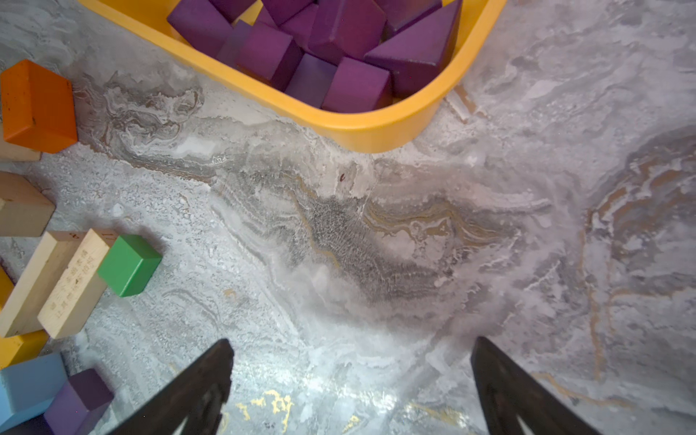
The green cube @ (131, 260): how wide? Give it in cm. 3.3 centimeters
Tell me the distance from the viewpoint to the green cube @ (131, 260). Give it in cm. 16.9 centimeters
